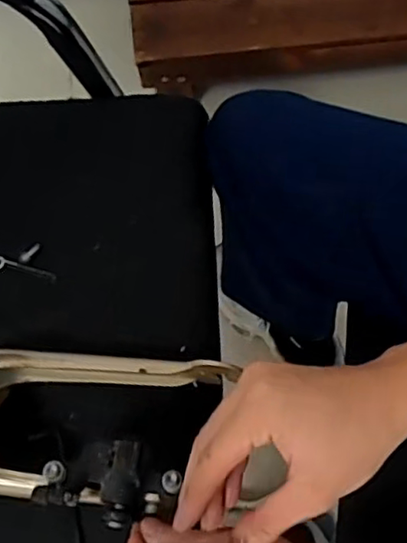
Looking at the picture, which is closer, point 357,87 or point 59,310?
point 59,310

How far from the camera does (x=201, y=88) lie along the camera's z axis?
965 mm

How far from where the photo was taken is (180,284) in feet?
1.721

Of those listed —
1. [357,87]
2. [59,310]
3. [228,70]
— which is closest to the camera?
[59,310]

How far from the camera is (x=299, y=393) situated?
0.321 metres

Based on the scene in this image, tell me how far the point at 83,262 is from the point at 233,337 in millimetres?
447

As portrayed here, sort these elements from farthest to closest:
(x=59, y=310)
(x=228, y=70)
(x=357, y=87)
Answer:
(x=357, y=87)
(x=228, y=70)
(x=59, y=310)

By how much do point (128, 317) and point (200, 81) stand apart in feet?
1.813

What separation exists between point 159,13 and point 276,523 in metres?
0.764

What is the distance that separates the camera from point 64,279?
20.27 inches

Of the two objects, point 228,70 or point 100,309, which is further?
point 228,70

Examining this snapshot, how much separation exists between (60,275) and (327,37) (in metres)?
0.575

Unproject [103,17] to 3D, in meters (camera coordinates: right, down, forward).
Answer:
(-0.187, -0.483, 1.161)

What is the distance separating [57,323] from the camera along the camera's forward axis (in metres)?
0.505

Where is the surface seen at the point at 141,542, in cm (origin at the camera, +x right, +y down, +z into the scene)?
(-3.6, 16.4, 39.1)

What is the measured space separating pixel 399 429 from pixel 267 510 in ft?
0.270

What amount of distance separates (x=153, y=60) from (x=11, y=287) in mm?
485

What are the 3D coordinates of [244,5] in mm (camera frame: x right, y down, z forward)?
(61, -393, 887)

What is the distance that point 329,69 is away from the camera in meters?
0.984

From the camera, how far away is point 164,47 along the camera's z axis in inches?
34.47

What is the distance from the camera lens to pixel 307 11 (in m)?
0.881

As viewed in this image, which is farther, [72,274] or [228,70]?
[228,70]

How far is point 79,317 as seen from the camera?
0.506 meters
